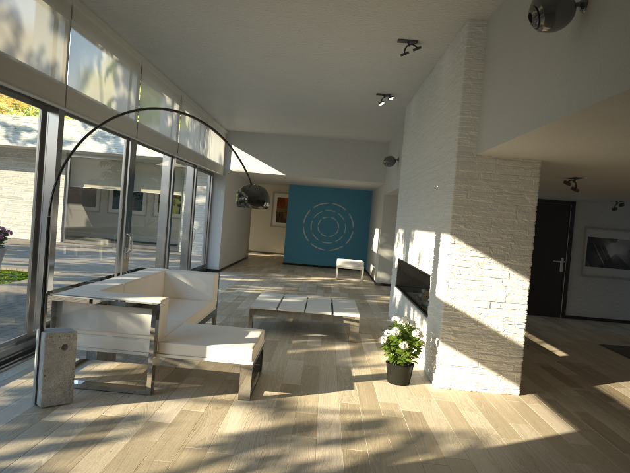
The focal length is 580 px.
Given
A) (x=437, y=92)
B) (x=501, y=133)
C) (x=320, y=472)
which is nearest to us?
(x=320, y=472)

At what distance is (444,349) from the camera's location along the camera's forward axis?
4875 millimetres

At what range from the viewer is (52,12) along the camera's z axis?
15.2ft

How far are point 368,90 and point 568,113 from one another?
192 inches

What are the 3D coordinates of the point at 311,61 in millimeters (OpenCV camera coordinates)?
(-44, -1933, 6451)

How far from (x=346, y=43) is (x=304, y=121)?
4823mm

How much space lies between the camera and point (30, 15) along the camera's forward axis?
4.30 meters

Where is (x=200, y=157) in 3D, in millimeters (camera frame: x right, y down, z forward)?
(-2017, -1393, 10307)

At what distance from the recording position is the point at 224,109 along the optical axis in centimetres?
1000

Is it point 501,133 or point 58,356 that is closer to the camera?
point 58,356

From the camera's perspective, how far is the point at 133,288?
5.16 metres

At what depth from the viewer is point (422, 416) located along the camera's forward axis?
13.6ft

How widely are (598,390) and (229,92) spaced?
6.04 meters

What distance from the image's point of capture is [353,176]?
12539 millimetres

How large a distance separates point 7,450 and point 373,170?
403 inches

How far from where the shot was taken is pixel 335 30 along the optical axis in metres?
5.33

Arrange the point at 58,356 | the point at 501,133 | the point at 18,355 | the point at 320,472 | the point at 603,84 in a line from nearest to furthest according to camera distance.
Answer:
the point at 603,84
the point at 320,472
the point at 58,356
the point at 501,133
the point at 18,355

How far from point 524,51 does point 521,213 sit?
4.89ft

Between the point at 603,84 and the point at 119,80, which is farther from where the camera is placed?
the point at 119,80

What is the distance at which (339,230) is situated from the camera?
16.0 meters

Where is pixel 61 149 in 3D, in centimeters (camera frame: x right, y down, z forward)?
(-219, -75, 503)

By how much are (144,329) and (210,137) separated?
24.1 feet
